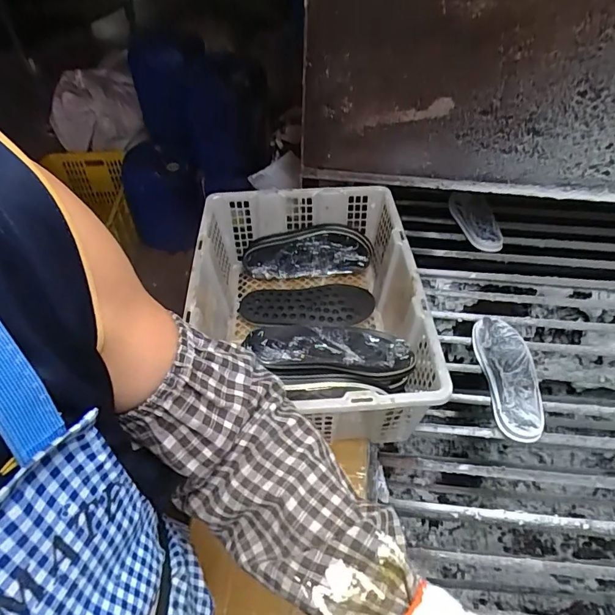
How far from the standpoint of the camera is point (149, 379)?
28.9cm

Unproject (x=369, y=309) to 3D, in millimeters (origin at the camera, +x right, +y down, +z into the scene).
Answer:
(116, 4, 853)

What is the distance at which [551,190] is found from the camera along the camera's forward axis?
2.867 ft

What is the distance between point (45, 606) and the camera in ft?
0.69

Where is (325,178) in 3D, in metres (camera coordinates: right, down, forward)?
(0.036, -0.255, 0.905)

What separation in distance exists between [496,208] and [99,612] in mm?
1144

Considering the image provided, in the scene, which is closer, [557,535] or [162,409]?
[162,409]

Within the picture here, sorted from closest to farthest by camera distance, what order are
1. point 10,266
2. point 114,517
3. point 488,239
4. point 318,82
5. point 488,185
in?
point 10,266 → point 114,517 → point 318,82 → point 488,185 → point 488,239

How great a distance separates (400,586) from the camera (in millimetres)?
301

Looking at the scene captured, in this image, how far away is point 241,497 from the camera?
34.5 centimetres

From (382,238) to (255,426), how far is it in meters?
0.61

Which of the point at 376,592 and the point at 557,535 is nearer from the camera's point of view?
the point at 376,592

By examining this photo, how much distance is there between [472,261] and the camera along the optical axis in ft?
3.61

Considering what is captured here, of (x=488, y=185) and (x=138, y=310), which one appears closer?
(x=138, y=310)

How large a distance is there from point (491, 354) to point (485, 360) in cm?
1.6

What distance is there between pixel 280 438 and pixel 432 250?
81.9 centimetres

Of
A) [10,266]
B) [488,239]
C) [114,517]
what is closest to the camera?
[10,266]

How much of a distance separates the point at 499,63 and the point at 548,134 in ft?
0.52

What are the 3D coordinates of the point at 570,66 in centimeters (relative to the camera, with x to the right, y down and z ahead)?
(41.9, -38.5, 73.0)

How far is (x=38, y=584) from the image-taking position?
20.8 cm

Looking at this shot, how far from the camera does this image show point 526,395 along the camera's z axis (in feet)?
2.58

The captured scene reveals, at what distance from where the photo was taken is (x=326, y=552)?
12.18 inches

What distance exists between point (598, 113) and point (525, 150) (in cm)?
12.0
